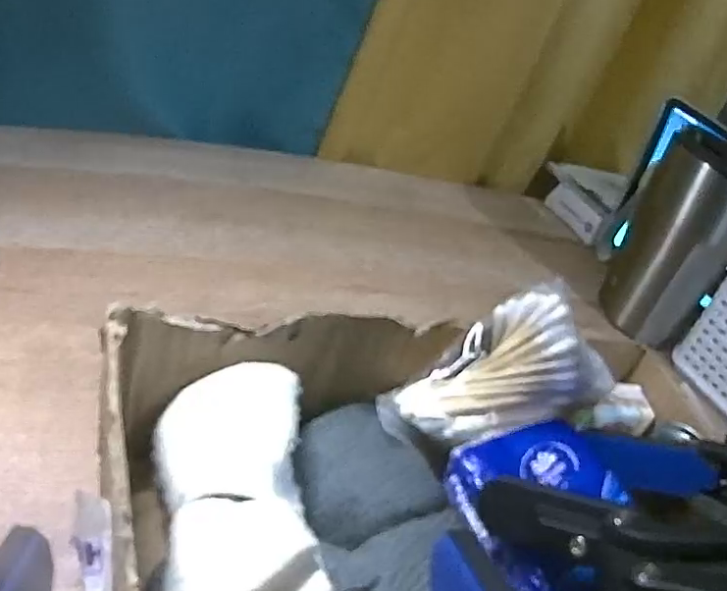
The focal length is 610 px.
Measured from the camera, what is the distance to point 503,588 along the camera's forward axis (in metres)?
0.090

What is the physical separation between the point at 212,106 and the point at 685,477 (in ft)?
1.297

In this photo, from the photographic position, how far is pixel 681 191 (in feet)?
1.259

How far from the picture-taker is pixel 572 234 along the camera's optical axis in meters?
0.575

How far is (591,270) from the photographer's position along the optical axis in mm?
517

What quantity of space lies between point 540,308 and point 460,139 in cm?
35.5

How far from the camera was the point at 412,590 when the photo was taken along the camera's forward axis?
0.159 metres

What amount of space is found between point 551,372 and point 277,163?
1.052 feet

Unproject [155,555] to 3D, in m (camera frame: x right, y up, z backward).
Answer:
(-0.065, -0.083, -0.171)

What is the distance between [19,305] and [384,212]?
0.921ft

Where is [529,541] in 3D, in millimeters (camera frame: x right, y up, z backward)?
(50, -67, -157)

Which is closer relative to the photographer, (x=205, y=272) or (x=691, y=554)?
(x=691, y=554)

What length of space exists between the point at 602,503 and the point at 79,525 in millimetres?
148

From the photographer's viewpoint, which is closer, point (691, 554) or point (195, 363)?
point (691, 554)

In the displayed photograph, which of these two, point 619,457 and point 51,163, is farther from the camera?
point 51,163

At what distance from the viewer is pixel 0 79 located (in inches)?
13.87

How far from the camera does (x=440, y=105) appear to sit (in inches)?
19.43

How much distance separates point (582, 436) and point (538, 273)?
0.903ft

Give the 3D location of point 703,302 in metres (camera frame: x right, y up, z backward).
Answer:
(0.269, 0.004, -0.418)

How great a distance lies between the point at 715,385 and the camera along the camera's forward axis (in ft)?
1.345

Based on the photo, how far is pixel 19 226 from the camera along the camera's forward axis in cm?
29.0

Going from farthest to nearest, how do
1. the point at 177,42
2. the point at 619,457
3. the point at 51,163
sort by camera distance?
the point at 177,42 > the point at 51,163 > the point at 619,457

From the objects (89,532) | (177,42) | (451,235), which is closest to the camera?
(89,532)
